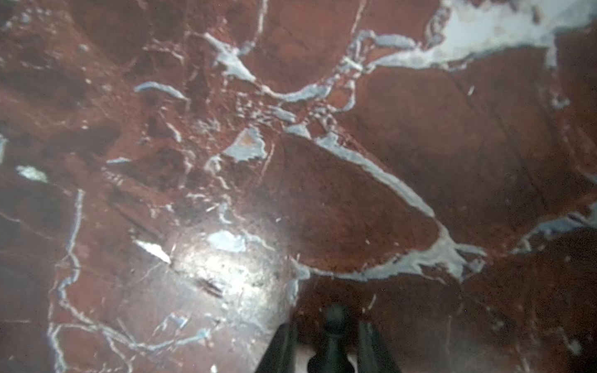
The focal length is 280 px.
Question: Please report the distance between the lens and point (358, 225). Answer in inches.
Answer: 3.6

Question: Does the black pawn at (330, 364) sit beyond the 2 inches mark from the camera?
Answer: yes

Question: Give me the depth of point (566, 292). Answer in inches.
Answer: 3.3

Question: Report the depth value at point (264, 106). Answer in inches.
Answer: 3.5

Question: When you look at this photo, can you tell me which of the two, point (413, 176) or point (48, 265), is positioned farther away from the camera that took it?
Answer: point (48, 265)

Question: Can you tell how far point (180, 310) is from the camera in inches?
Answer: 4.2

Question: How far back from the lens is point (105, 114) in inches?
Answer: 3.9

